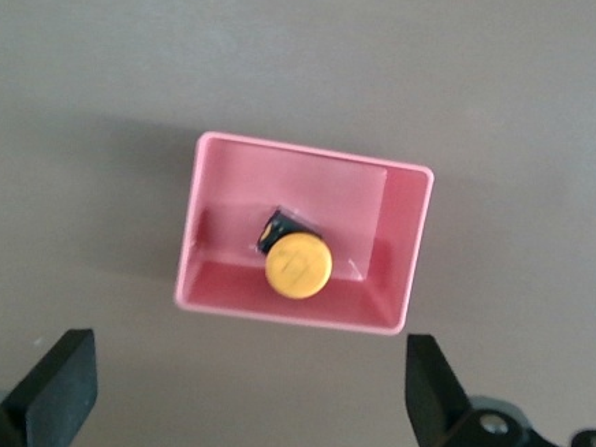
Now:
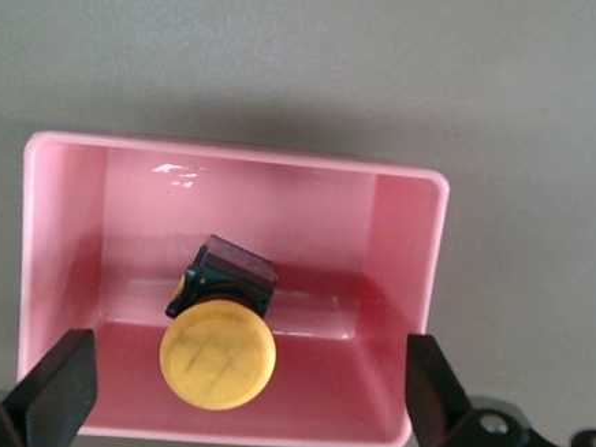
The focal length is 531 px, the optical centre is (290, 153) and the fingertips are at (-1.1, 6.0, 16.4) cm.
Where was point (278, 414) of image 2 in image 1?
[323, 311]
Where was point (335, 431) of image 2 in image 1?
[358, 321]
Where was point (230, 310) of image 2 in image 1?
[308, 237]
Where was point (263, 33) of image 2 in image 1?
[320, 78]
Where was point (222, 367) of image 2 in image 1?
[302, 270]
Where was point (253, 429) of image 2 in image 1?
[310, 318]
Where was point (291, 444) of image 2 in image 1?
[331, 326]
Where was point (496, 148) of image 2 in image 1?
[464, 160]
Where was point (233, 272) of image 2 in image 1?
[298, 224]
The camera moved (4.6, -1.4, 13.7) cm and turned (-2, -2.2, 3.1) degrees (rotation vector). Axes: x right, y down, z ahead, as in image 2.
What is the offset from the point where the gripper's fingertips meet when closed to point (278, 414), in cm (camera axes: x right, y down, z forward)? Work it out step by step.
Match in image 1: (323, 311)
Lens distortion: small
Without the rotation = (323, 311) rotated by (2, 2.2, -3.1) degrees = (351, 289)
Disparity in y = 289 - 414 = -125 px
Pixels from centre = 289 - 153 = 136 px
Depth = (focal length · move down - pixels from centre · move ahead) / disparity = (531 · (-1.4) - 136 · 13.7) / (-125) = (-743.4 - 1863.2) / (-125) = -2606.6 / (-125) = 20.9 cm
Right of the camera = (x - centre x) · depth / focal length = (278 - 290) · 20.9 / 531 = -0.5 cm
Down from the camera = (y - centre y) · depth / focal length = (414 - 153) · 20.9 / 531 = 10.3 cm
Offset = (right, down, depth) - fingertips = (-0.5, 10.3, 20.9) - (-1.1, 6.0, 16.4) = (0.6, 4.3, 4.5) cm
Would the fingertips close on that exact spot? no
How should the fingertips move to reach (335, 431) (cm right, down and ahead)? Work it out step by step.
Match in image 1: (358, 321)
Lens distortion: small
Without the rotation = (358, 321) rotated by (2, 2.2, -3.1) degrees = (386, 297)
Disparity in y = 297 - 431 = -134 px
Pixels from centre = 297 - 153 = 144 px
Depth = (focal length · move down - pixels from centre · move ahead) / disparity = (531 · (-1.4) - 144 · 13.7) / (-134) = (-743.4 - 1972.8) / (-134) = -2716.2 / (-134) = 20.3 cm
Right of the camera = (x - centre x) · depth / focal length = (335 - 290) · 20.3 / 531 = 1.7 cm
Down from the camera = (y - centre y) · depth / focal length = (431 - 153) · 20.3 / 531 = 10.6 cm
Offset = (right, down, depth) - fingertips = (1.7, 10.6, 20.3) - (-1.1, 6.0, 16.4) = (2.8, 4.6, 3.9) cm
Would the fingertips close on that exact spot? no
